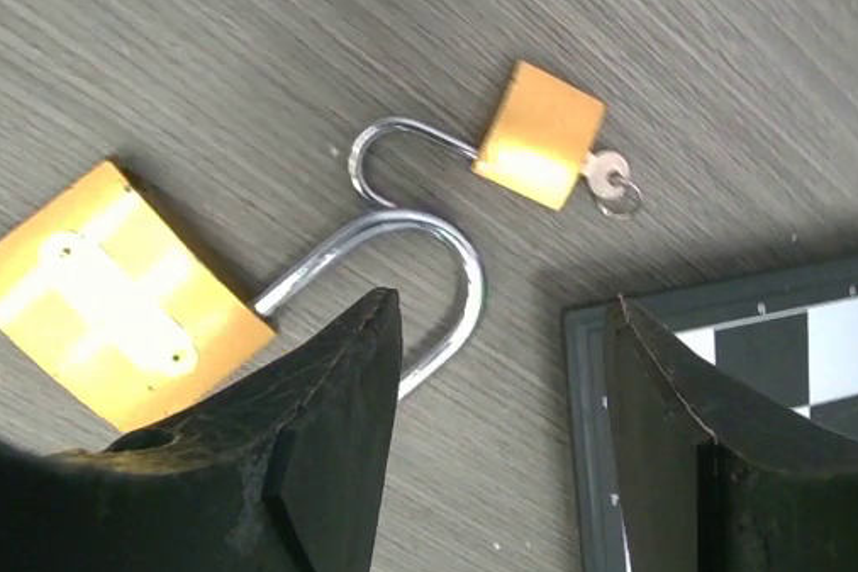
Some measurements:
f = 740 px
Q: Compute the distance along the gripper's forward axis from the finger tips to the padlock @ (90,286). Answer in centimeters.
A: 3 centimeters
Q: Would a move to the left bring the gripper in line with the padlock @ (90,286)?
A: yep
